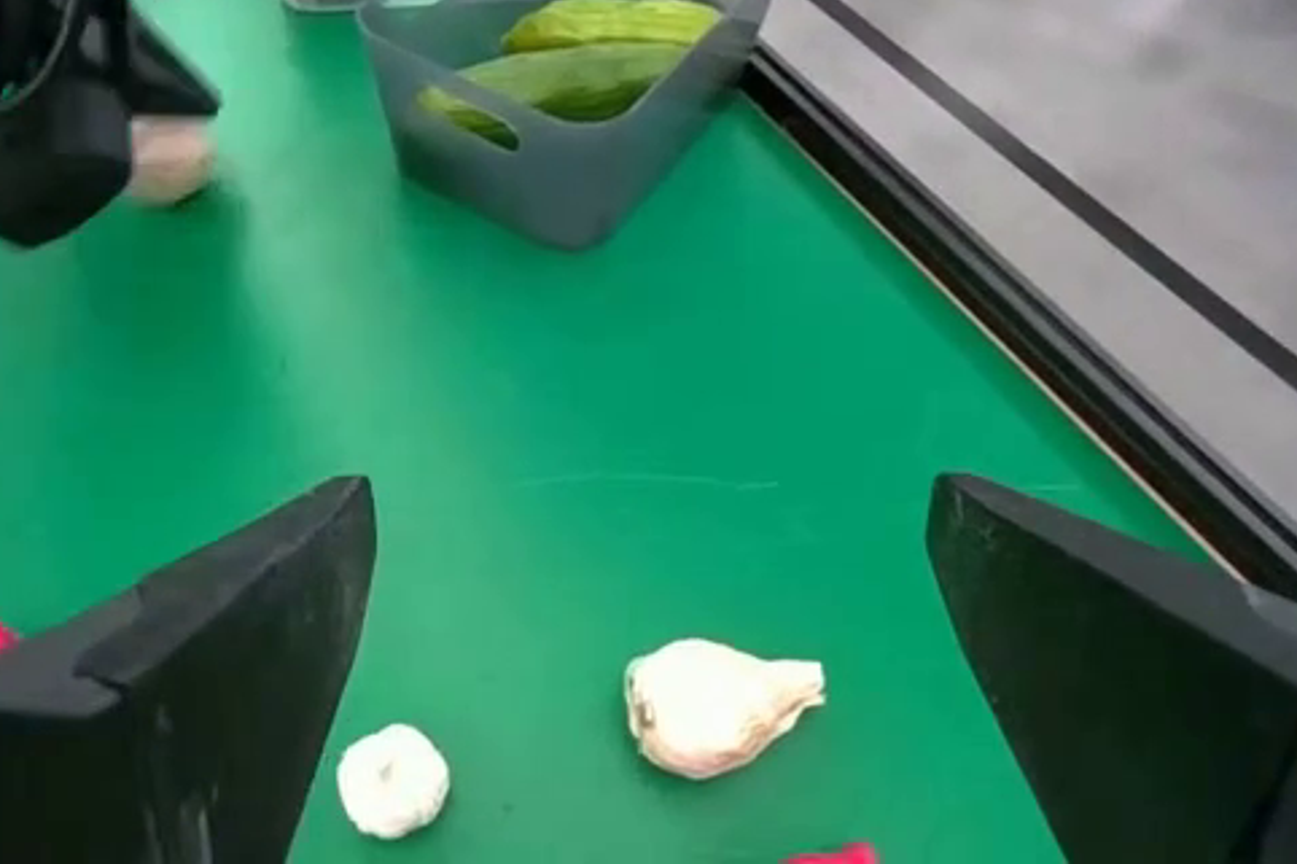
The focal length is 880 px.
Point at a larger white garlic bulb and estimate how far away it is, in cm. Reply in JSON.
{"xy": [719, 701], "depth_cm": 26.8}
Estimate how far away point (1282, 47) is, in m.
2.139
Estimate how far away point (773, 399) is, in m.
0.377
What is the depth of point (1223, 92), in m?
2.009
